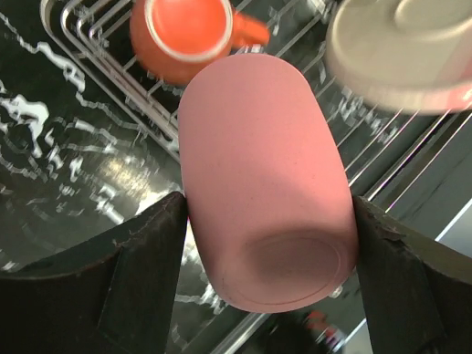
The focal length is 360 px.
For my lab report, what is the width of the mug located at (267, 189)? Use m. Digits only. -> 0.060
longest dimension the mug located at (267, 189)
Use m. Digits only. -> 0.110
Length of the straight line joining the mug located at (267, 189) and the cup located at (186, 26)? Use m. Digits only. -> 0.165
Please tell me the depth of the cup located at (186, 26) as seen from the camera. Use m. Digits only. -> 0.236
